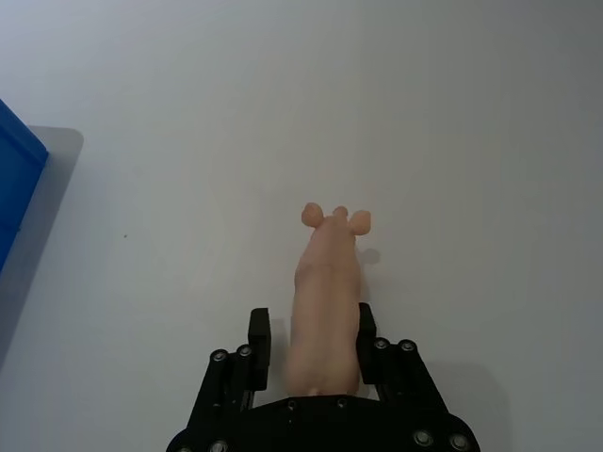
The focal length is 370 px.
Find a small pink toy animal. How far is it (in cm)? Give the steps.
Pixel: (324, 292)
Edges: (294, 298), (358, 304)
Size in the image = √((358 − 294)² + (304 − 298)²) = 64 px
Physical size ≈ 2.7 cm
Distance from the camera = focal length × physical size / size in the image = 370 × 2.7 / 64 = 15.6 cm
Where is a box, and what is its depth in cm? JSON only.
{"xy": [15, 179], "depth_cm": 21.3}
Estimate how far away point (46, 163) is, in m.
0.245
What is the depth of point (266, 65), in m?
0.283
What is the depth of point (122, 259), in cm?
20.9
